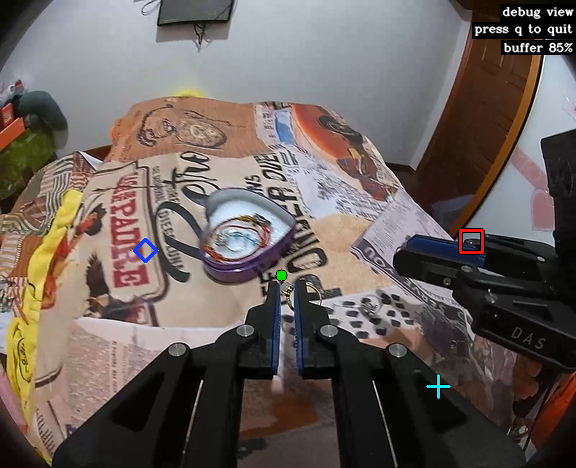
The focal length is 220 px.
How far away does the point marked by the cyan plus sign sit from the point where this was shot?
4.4 cm
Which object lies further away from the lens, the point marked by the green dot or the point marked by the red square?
the point marked by the green dot
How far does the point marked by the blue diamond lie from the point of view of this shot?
20.3 cm
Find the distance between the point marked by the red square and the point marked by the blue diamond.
29.9 cm
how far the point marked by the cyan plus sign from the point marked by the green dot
17.3 cm
